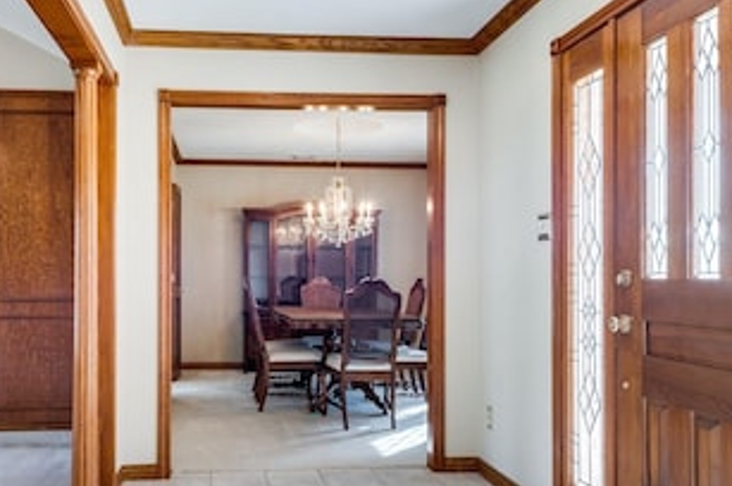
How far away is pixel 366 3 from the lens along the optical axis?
11.3 ft

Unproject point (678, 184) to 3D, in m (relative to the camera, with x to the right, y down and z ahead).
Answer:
(1.03, -0.19, 2.38)

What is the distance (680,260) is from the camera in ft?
7.70

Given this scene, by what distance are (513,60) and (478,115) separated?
0.48 metres

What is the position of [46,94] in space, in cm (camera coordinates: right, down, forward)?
(-224, -104, 431)

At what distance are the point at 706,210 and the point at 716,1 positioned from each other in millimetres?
651

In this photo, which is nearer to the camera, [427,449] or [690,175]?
[690,175]

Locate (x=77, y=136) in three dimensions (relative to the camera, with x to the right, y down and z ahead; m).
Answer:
(-1.35, -0.49, 2.89)

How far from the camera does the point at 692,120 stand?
7.69ft

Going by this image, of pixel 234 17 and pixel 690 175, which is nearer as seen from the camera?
pixel 690 175

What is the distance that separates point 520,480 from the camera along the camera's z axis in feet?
11.1

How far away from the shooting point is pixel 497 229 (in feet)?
12.4

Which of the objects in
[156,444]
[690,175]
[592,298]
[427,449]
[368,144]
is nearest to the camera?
[690,175]

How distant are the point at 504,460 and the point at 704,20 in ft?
7.59

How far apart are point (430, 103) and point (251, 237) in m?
4.16

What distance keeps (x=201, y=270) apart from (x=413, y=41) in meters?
4.67

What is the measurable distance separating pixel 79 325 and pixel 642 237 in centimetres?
237

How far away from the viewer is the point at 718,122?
2233mm

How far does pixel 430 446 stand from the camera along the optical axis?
392 centimetres

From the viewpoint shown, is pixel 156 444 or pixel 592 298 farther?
pixel 156 444

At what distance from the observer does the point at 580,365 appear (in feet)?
9.77

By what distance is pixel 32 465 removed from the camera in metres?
3.73

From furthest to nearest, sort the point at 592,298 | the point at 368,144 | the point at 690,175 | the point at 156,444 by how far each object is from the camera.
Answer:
the point at 368,144
the point at 156,444
the point at 592,298
the point at 690,175
